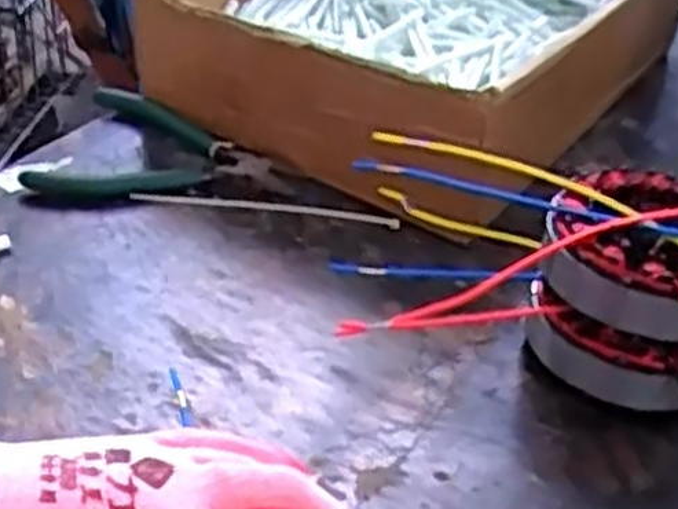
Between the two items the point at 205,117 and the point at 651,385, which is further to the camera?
the point at 205,117

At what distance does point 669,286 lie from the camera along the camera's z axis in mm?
415

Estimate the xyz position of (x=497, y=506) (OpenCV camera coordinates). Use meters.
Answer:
(0.062, 0.099, 0.415)

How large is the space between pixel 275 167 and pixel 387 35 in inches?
4.79

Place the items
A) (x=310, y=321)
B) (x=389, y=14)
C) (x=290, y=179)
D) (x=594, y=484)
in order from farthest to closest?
1. (x=389, y=14)
2. (x=290, y=179)
3. (x=310, y=321)
4. (x=594, y=484)

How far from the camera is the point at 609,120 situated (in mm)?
670

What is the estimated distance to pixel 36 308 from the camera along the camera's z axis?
0.48 meters

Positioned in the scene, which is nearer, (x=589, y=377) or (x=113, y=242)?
(x=589, y=377)

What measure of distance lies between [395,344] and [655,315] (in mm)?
119

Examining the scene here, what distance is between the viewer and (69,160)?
592 millimetres

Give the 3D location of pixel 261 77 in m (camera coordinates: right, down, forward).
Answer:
(-0.043, -0.099, 0.570)

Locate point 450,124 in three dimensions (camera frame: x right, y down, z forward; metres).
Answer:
(0.055, -0.065, 0.513)

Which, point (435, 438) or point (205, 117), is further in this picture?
point (205, 117)

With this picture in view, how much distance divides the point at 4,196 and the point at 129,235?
7.8 centimetres

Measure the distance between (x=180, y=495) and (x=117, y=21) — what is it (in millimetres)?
875

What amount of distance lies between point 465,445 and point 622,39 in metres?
0.29

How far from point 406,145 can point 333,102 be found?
0.07m

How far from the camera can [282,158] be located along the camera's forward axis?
0.59m

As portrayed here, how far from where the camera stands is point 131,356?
464mm

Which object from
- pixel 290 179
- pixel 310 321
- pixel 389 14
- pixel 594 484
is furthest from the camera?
pixel 389 14

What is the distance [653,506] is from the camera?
0.42 metres

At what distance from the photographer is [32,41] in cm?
148.8

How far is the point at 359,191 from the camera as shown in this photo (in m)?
0.55
